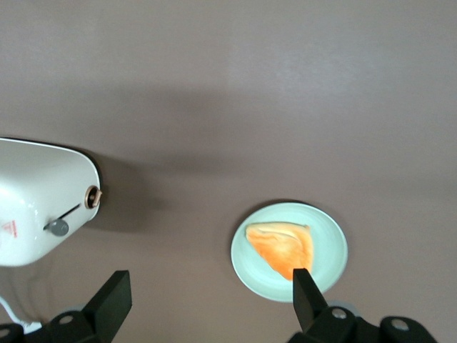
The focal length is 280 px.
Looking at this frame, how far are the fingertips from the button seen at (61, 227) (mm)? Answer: Looks like 288 millimeters.
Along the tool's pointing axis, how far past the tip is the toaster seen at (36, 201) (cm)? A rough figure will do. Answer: Around 18 centimeters to go.
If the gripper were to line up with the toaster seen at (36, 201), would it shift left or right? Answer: The toaster seen at (36, 201)? left.
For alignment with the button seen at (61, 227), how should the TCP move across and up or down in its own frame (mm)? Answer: Go 211 millimeters to the left and 43 millimeters down.
